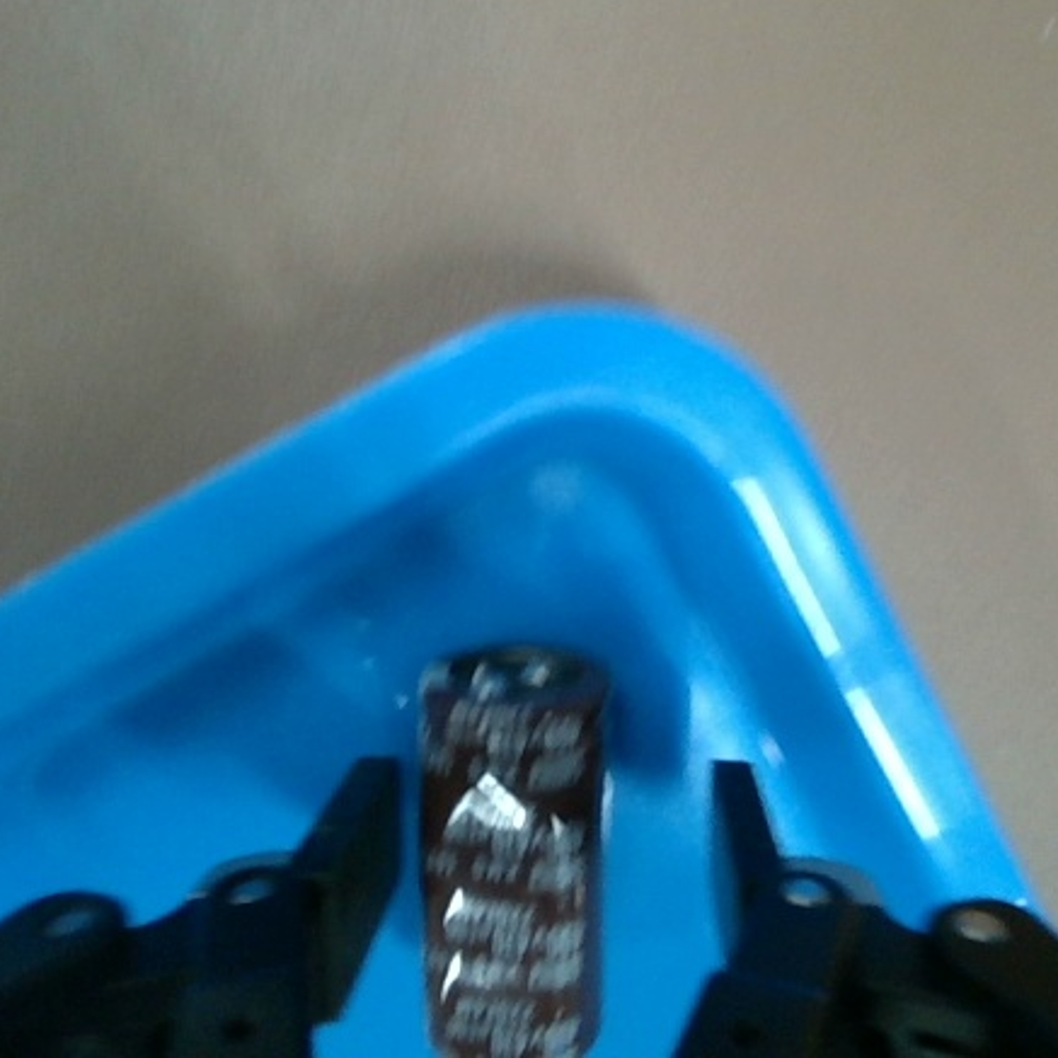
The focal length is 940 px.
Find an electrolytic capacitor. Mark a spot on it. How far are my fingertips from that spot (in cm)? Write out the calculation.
Where the fingertips would meet: at (551, 841), depth ≈ 16.4 cm
Electrolytic capacitor: at (519, 841), depth ≈ 13.1 cm
Ahead = object depth − fingertip depth = 13.1 − 16.4 = -3.3 cm
Right of the fingertips ≈ -0.2 cm
Down from the fingertips ≈ -1.3 cm
Total distance = √(ahead² + right² + down²) = √((-3.3)² + (-0.2)² + (-1.3)²) = 3.6 cm
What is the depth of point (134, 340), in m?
0.140
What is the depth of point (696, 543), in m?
0.143
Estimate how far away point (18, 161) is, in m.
0.134
